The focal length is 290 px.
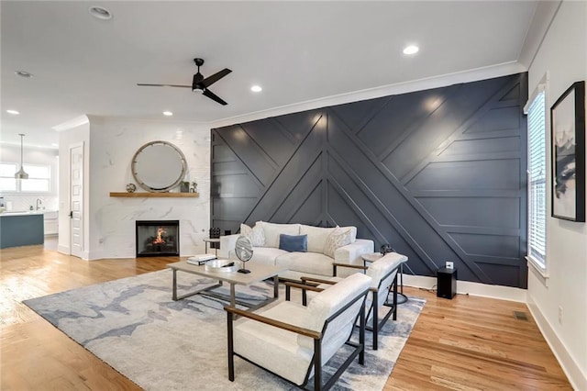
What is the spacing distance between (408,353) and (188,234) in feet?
18.2

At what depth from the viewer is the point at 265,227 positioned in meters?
5.43

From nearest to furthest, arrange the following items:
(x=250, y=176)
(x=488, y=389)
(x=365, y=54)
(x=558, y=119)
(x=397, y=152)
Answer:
(x=488, y=389)
(x=558, y=119)
(x=365, y=54)
(x=397, y=152)
(x=250, y=176)

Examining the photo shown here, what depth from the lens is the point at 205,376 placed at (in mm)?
2160

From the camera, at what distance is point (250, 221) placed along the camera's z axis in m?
6.16

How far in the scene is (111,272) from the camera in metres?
5.24

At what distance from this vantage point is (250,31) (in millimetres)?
2975

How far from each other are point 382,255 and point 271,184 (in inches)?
107

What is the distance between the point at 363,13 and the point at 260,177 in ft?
12.5

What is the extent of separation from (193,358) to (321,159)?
3694mm

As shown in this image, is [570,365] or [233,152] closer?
[570,365]

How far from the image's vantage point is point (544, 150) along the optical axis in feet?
9.79

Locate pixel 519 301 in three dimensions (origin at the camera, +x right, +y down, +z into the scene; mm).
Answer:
(2887, 1353, 3650)

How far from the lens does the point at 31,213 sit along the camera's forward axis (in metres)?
8.12

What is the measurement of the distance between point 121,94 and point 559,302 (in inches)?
250

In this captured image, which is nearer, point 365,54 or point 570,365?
point 570,365

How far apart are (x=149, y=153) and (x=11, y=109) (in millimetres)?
2528

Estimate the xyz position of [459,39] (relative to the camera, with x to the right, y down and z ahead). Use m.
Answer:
(1.83, -1.72, 3.17)

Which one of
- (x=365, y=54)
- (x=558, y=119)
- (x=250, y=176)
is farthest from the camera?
(x=250, y=176)

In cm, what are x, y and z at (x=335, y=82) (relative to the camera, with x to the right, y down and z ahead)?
(64, -173, 437)

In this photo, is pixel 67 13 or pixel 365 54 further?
pixel 365 54

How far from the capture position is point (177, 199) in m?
6.80

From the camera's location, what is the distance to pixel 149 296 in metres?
3.90
